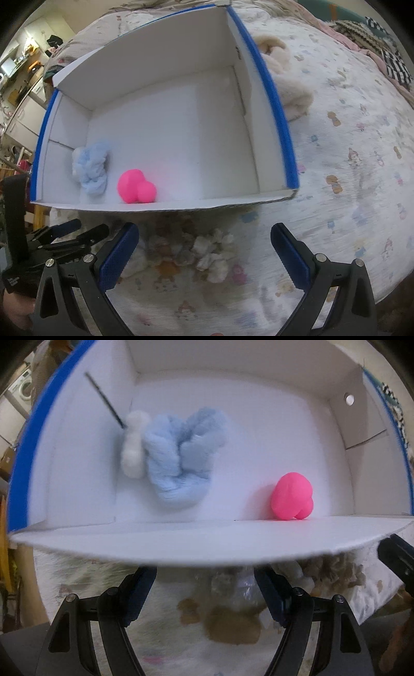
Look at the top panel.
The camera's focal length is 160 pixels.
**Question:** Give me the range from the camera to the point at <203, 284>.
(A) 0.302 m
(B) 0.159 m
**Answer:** B

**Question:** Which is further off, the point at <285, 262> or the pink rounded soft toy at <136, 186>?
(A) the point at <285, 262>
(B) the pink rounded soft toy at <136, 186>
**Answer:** B

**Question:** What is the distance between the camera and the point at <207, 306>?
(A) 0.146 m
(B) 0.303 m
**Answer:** A

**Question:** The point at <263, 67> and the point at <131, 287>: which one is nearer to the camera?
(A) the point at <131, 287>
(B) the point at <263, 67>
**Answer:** B

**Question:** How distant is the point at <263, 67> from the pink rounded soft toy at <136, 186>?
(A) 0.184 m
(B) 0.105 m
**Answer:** A

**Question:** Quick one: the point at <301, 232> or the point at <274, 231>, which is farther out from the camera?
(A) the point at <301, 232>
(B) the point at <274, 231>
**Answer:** A

